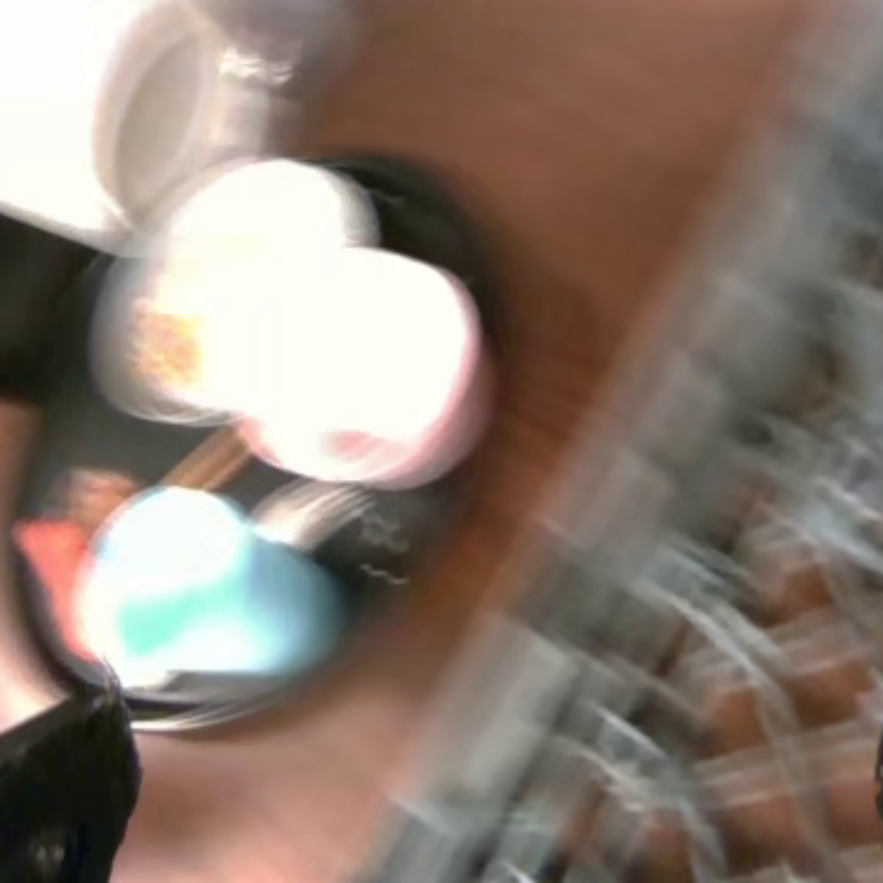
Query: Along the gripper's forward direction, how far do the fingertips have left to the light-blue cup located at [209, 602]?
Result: 19.0cm
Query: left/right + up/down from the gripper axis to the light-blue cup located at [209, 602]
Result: left 12.2cm, then down 11.9cm
